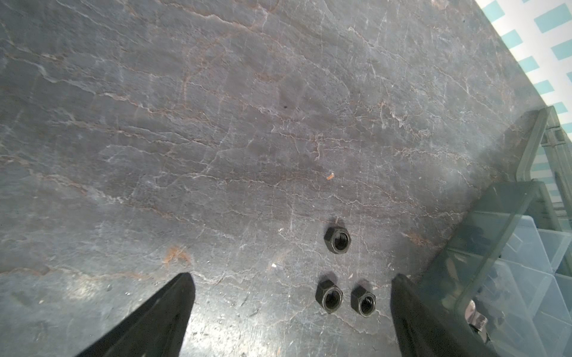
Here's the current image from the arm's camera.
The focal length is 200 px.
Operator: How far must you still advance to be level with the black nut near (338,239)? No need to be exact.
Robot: roughly 78 millimetres
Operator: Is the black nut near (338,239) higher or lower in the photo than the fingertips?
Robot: higher
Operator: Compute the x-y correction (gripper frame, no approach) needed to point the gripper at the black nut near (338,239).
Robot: right 47 millimetres, down 48 millimetres
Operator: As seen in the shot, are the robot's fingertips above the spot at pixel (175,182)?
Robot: no
